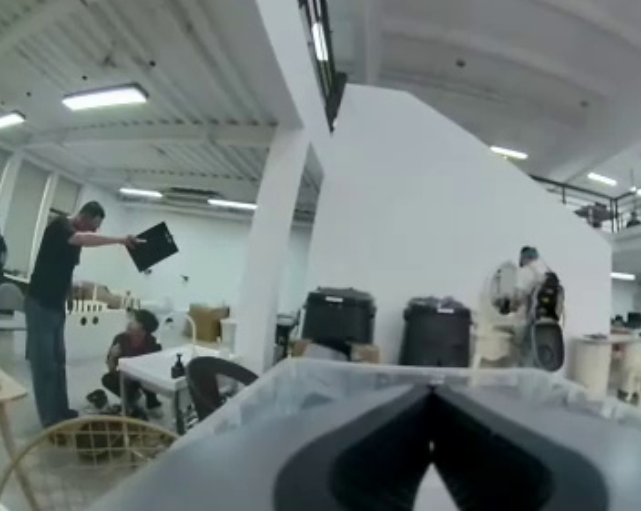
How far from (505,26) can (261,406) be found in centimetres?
638.4

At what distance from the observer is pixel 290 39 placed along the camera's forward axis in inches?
62.33

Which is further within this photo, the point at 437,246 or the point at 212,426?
the point at 437,246

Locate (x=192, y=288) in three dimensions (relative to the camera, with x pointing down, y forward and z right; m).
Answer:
(0.677, 6.013, -2.733)

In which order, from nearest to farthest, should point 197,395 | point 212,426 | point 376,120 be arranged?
point 212,426, point 197,395, point 376,120

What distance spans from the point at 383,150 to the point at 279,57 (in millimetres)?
1794

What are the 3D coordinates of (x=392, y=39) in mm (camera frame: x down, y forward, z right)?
(-4608, 4784, 1162)

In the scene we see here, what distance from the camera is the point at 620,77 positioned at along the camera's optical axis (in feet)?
9.089

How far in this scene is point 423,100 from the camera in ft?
20.340

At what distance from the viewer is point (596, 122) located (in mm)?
4110

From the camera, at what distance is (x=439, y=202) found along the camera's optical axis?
2830 millimetres

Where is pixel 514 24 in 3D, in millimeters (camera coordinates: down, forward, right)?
(-4467, 3256, 3168)

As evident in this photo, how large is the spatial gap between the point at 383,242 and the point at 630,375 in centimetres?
356.1

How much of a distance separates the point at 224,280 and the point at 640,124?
1052.3 cm

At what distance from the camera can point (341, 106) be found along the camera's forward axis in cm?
323.6

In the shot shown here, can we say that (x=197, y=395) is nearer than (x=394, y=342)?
Yes

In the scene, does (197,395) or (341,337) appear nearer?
(197,395)

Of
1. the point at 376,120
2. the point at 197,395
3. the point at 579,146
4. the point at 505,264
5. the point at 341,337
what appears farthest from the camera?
the point at 579,146

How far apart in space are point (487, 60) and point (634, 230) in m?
4.808

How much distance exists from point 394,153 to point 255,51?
77.63 inches

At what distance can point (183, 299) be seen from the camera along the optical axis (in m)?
6.014

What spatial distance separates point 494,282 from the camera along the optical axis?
8.571ft

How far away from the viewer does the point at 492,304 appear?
2.582 m
